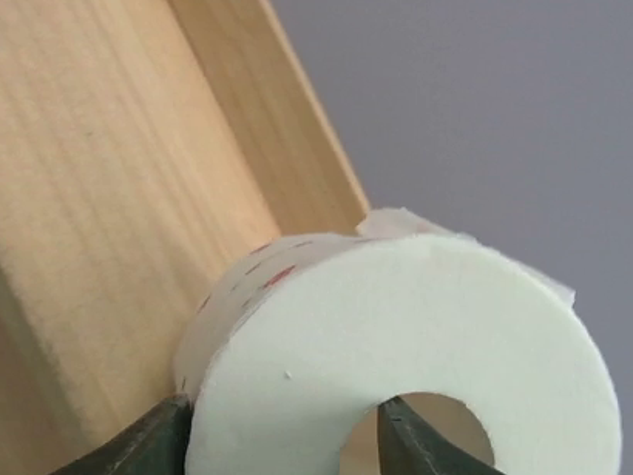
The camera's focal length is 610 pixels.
(1) Compute the distance along the gripper's forward axis from the finger tips to the roll.
Solution: 0.7 centimetres
(2) teleop check: sideways distance from claw to the roll?
Solution: 1.1 centimetres right
